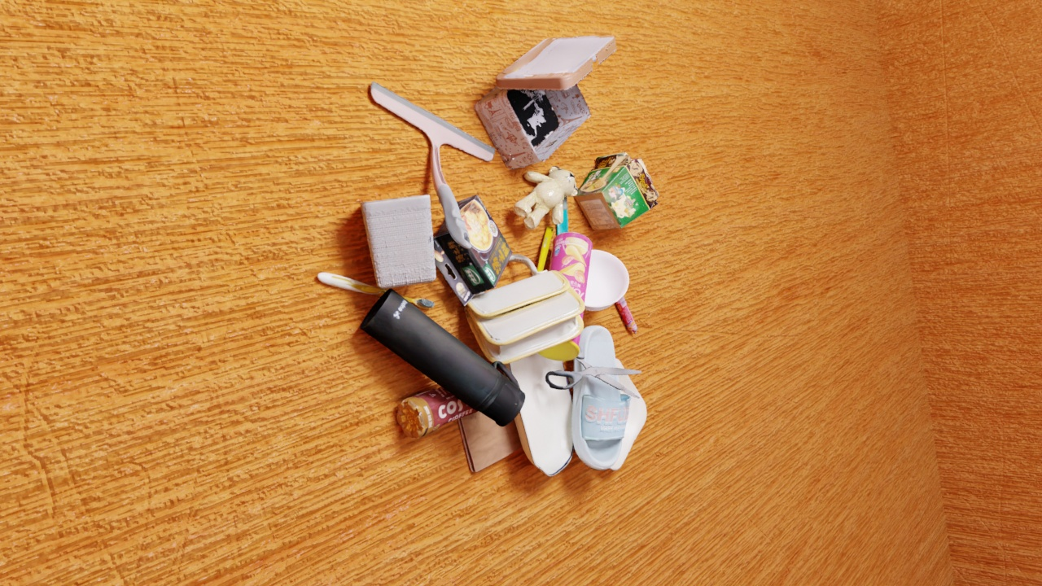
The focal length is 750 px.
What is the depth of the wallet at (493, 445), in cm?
115.8
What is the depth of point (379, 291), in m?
1.016
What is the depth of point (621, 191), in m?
1.304
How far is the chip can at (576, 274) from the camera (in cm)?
122.3
